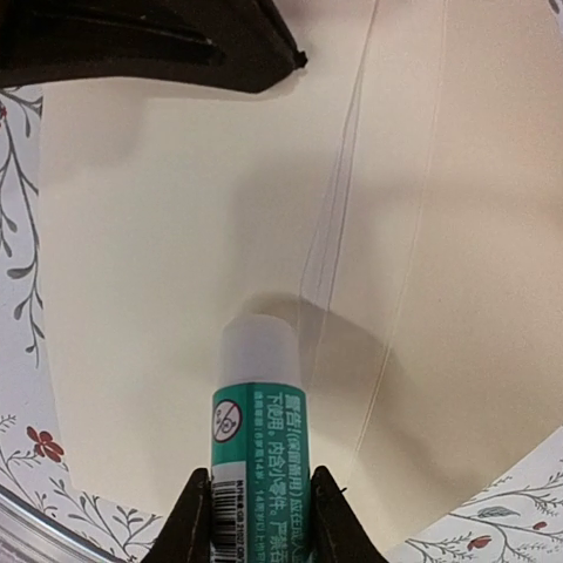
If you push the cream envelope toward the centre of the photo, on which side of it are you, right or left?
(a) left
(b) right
(a) left
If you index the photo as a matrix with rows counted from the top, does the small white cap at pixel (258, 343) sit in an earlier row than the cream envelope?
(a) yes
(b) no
(b) no
